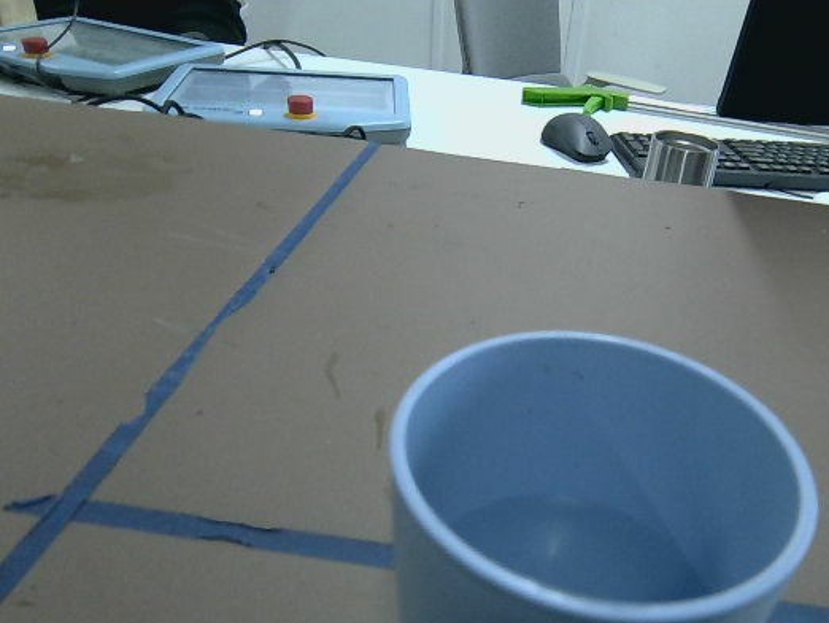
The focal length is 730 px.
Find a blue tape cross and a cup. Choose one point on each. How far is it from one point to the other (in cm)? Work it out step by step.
Blue tape cross: pixel (61, 510), depth ≈ 24.7 cm
Cup: pixel (609, 510), depth ≈ 18.6 cm
Difference across the image ≈ 17.7 cm
Depth difference = 24.7 − 18.6 = 6.1 cm
Distance = √(difference across the image² + depth difference²) = √(17.7² + 6.1²) = 18.7 cm
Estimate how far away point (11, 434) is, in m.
0.27
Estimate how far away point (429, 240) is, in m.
0.45
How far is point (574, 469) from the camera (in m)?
0.18
